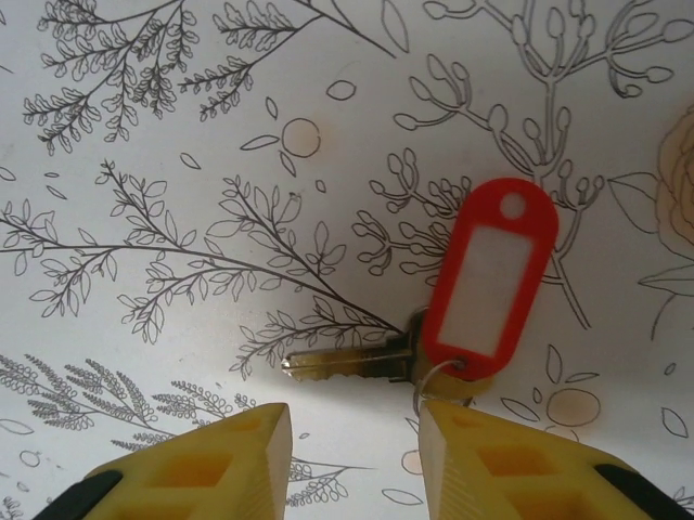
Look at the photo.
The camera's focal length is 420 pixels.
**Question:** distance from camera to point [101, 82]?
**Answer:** Around 3.9 in

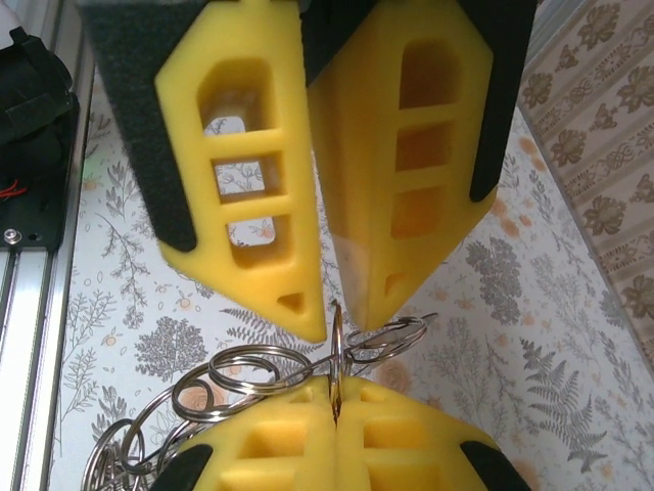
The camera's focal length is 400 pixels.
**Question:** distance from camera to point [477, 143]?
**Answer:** Around 2.8 in

